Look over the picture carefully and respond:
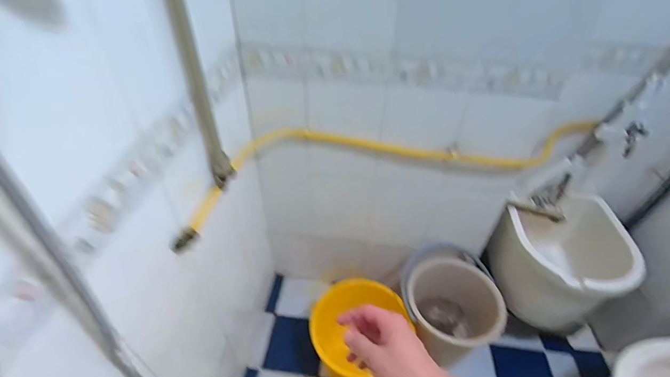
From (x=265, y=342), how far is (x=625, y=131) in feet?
4.368

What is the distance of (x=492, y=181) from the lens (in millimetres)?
1035

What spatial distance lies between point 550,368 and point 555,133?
0.871 m

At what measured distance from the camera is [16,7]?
0.304 meters

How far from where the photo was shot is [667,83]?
2.548ft

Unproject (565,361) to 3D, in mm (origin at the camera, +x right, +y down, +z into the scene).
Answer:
(849, 637, 1253)

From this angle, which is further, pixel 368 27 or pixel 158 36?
pixel 368 27

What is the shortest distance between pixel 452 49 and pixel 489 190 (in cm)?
49.2

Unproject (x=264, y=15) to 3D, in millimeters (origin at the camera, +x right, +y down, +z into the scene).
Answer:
(-157, -387, 762)

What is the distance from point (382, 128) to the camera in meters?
0.903

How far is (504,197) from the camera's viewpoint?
3.523 ft

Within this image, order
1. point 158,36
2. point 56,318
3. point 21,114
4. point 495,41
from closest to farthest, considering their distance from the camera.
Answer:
point 21,114 → point 56,318 → point 158,36 → point 495,41

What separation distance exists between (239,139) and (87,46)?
0.538m

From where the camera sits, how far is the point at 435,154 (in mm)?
940

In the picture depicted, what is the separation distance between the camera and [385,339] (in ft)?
1.257

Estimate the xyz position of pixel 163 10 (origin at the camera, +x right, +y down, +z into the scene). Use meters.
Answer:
(-0.253, -0.262, 0.502)

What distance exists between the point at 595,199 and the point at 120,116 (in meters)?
1.444

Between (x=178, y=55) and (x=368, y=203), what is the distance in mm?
778

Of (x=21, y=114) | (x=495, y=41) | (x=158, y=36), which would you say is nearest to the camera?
(x=21, y=114)

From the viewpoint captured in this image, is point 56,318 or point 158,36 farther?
point 158,36

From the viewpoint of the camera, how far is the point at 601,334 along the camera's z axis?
4.241ft

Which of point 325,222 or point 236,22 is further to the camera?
point 325,222

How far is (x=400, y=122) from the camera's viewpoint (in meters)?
0.892
